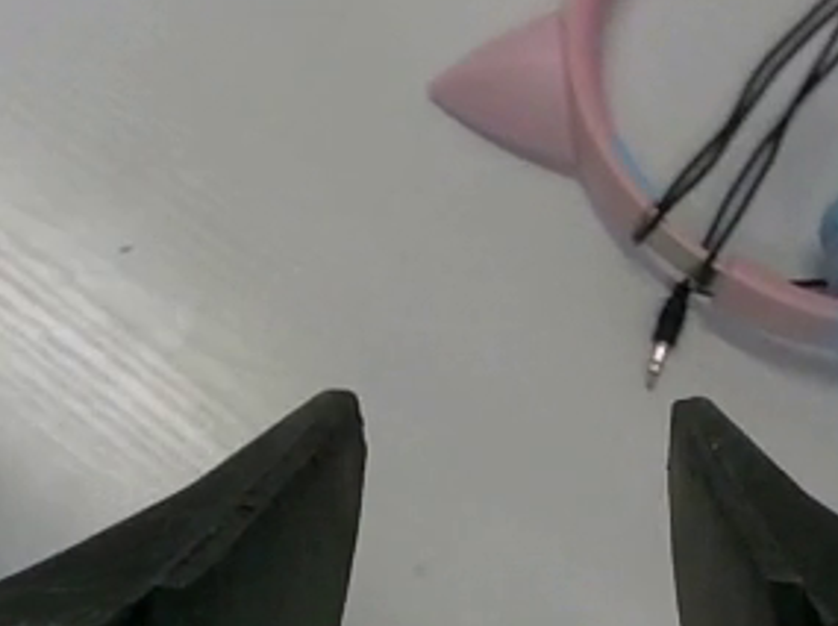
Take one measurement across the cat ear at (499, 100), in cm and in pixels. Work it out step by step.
True size ≈ 4.1 cm
Edges: (440, 107), (566, 93)
Size in pixels = √((566 − 440)² + (107 − 93)²) = 127 px
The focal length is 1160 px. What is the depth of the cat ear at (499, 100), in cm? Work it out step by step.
Depth = focal length × true size / size in pixels = 1160 × 4.1 / 127 = 37.4 cm
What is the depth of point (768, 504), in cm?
10.4
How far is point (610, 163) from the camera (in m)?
0.339
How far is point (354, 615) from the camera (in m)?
0.324
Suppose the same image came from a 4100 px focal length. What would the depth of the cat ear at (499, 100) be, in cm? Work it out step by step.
Depth = focal length × true size / size in pixels = 4100 × 4.1 / 127 = 132.4 cm
